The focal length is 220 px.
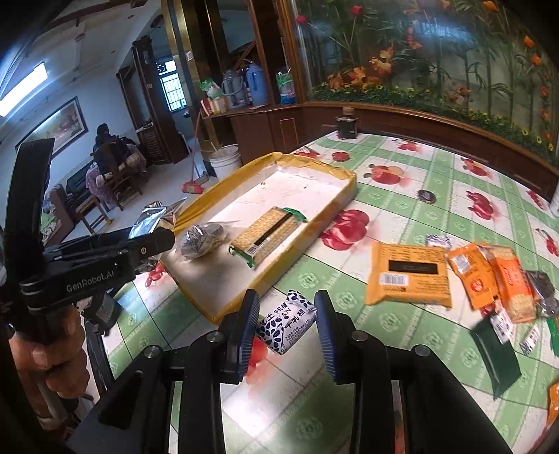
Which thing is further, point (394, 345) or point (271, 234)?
point (271, 234)

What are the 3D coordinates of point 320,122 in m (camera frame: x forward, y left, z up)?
(1.260, -0.235, 0.783)

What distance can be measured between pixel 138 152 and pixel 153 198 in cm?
101.2

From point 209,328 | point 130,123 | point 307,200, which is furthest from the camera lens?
point 130,123

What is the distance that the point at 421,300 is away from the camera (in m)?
0.176

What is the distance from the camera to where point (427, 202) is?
294mm

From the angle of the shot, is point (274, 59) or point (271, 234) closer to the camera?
point (271, 234)

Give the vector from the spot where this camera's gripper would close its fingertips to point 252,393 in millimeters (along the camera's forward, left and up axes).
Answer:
(25, 31, -99)

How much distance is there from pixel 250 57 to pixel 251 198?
182.8 cm

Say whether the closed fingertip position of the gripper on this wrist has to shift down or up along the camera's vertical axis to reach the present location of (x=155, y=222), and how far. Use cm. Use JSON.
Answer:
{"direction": "up", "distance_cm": 5.2}

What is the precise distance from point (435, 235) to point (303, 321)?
22.0 centimetres

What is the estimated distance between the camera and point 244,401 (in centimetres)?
15.0

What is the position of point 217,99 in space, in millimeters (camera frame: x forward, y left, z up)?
(1520, 594, 1236)

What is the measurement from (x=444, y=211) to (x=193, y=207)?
1.328 ft

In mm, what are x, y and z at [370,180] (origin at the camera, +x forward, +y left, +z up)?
(365, -156, 110)

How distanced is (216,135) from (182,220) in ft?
6.297

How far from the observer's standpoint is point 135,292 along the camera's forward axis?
26.2 centimetres

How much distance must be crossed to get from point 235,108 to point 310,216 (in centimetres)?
158.9

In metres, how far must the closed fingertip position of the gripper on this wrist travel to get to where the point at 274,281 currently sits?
0.106

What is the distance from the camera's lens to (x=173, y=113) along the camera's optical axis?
11.368 ft

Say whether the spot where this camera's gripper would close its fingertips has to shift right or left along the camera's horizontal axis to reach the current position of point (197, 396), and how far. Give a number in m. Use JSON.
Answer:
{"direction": "left", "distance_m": 0.026}

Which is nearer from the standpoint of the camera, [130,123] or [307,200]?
[307,200]

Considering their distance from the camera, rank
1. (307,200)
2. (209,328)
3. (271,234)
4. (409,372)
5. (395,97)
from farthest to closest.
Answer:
(395,97)
(307,200)
(271,234)
(209,328)
(409,372)

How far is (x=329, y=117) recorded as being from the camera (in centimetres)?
119.4

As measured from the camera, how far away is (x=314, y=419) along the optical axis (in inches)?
5.13

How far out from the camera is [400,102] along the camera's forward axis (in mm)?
899

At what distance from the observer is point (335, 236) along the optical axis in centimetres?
27.7
